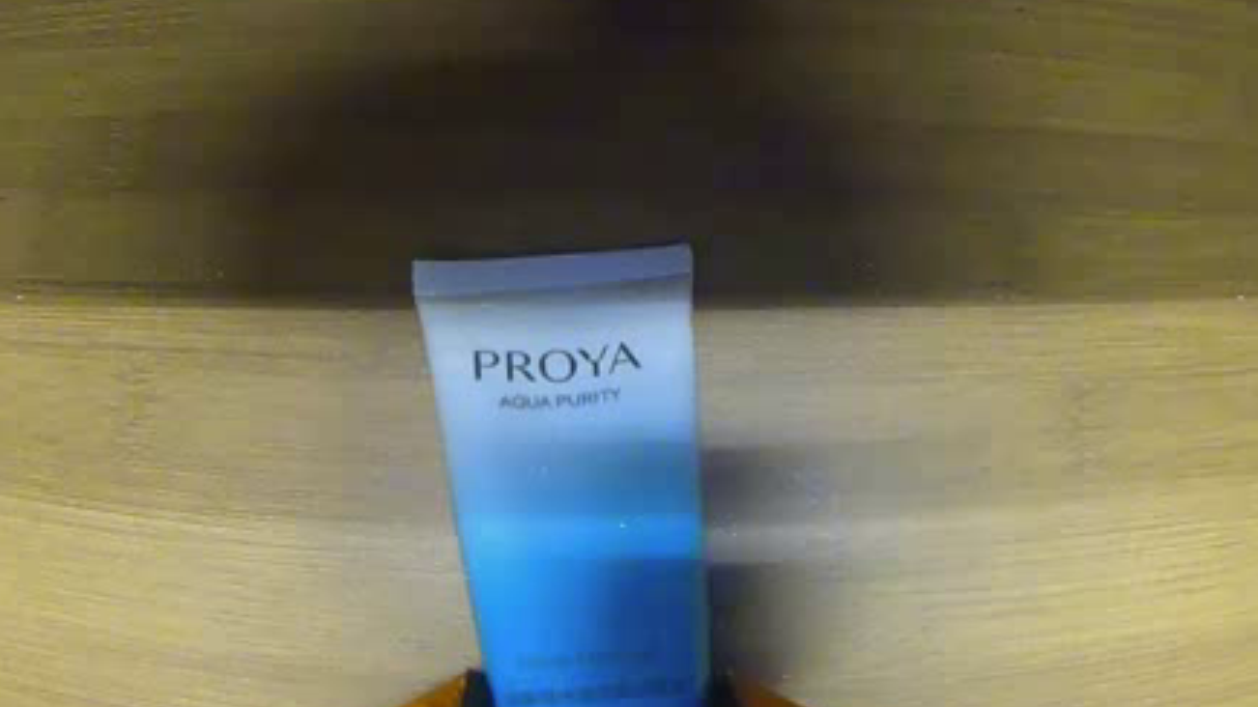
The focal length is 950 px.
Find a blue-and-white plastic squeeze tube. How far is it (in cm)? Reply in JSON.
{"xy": [575, 549], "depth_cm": 11.5}
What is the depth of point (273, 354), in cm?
16.5
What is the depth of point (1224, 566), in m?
0.147
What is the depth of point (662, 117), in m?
0.178
